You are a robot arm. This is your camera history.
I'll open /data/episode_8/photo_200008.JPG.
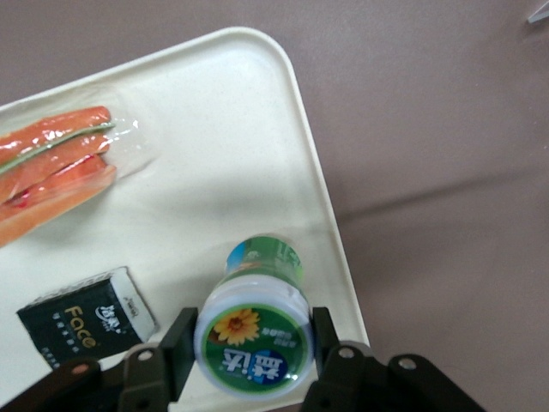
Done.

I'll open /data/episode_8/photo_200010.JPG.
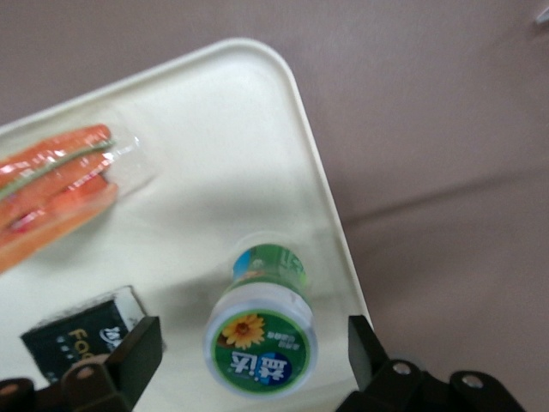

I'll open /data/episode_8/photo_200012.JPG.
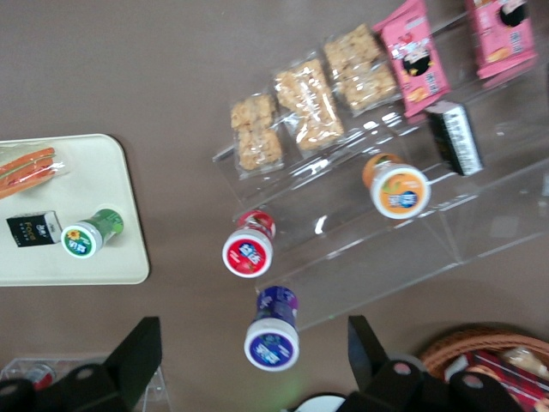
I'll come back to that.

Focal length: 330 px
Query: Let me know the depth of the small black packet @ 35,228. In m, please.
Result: 0.547
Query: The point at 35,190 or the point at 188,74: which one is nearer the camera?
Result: point at 188,74
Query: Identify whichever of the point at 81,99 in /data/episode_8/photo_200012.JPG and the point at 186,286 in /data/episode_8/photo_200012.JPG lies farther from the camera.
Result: point at 186,286 in /data/episode_8/photo_200012.JPG
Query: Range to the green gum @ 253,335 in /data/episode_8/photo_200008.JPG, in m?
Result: 0.140
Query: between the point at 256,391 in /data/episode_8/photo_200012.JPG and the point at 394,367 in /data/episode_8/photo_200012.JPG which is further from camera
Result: point at 256,391 in /data/episode_8/photo_200012.JPG
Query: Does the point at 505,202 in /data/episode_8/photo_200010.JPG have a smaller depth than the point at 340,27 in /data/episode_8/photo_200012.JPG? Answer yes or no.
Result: yes
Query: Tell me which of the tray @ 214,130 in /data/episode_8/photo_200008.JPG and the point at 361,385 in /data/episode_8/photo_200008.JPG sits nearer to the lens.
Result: point at 361,385 in /data/episode_8/photo_200008.JPG
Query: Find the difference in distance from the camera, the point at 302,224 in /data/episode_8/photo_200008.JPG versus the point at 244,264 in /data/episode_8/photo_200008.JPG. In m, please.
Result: 0.054
